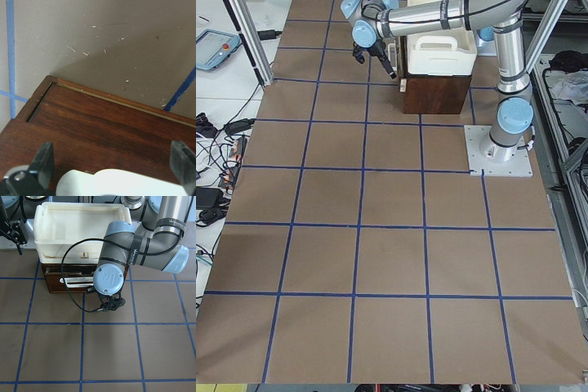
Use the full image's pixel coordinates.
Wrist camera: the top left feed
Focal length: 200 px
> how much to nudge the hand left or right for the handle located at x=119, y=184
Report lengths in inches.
0.3 to the right
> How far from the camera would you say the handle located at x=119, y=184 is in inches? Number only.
6.9
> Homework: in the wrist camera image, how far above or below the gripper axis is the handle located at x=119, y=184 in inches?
1.7 down
